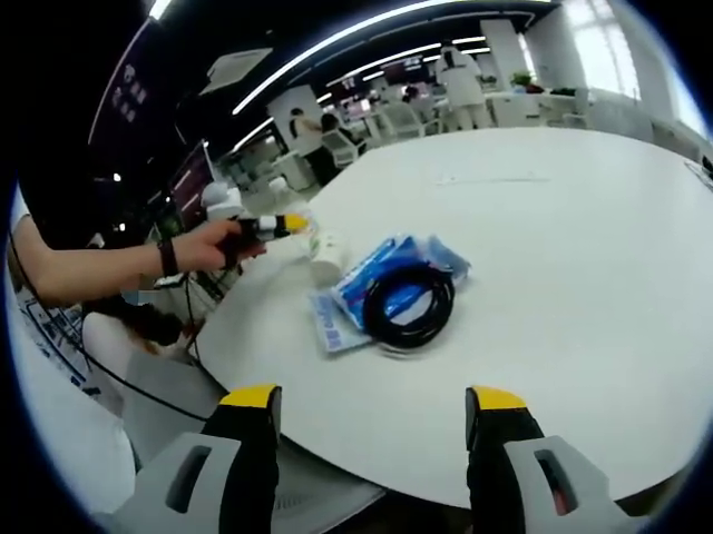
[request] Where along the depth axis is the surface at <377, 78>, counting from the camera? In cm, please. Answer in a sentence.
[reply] Relative to the camera, the surface at <377, 78> sits at a depth of 250.1 cm.
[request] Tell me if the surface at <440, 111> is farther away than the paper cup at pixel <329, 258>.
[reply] Yep
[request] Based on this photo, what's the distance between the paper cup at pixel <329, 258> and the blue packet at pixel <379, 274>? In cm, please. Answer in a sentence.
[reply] Going straight from the paper cup at pixel <329, 258> to the blue packet at pixel <379, 274> covers 9.7 cm.
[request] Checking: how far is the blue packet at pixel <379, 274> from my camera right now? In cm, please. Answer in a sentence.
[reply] From where the picture was taken, the blue packet at pixel <379, 274> is about 31.5 cm away.
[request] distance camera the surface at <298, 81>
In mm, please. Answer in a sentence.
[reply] The surface at <298, 81> appears at a camera distance of 3469 mm.
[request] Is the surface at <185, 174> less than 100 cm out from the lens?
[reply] Yep
